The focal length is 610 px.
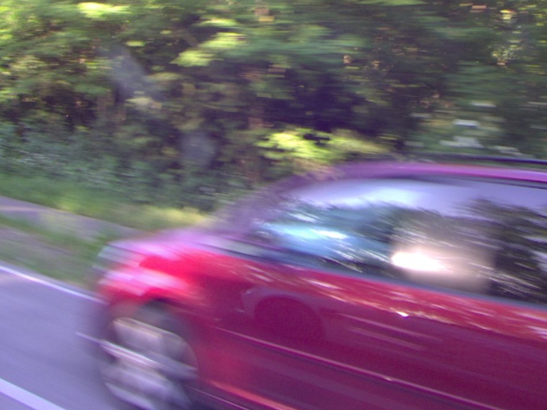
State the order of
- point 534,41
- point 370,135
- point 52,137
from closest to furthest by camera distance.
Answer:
1. point 534,41
2. point 370,135
3. point 52,137

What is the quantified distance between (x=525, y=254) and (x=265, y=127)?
10.7 metres

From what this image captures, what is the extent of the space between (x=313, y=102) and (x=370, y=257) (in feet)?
32.9

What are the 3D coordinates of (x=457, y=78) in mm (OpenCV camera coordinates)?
(3840, -2551, 12587)

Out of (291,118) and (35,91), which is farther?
(35,91)

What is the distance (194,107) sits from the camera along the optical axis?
1327 centimetres

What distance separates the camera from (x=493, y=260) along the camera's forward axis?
3.14m

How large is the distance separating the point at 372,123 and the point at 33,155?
808 centimetres

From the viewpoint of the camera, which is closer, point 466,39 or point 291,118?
point 466,39

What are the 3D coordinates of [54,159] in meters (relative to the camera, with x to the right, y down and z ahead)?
(-5.12, -1.03, 14.18)

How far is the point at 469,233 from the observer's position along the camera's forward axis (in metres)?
2.60

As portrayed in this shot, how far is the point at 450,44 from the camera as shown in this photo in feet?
36.6

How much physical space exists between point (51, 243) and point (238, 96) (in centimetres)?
541

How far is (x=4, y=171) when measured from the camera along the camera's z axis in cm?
1377

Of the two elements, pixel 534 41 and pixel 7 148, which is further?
pixel 7 148

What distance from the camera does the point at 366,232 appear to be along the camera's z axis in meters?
4.50

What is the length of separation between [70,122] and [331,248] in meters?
16.6

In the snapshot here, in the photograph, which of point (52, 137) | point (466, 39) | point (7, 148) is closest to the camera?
point (466, 39)

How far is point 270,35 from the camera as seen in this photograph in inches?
428

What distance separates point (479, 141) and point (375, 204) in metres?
6.88

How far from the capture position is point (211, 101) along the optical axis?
42.3ft

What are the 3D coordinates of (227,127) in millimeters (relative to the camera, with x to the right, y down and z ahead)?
(-995, -1608, 13018)

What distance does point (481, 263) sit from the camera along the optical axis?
2723 millimetres
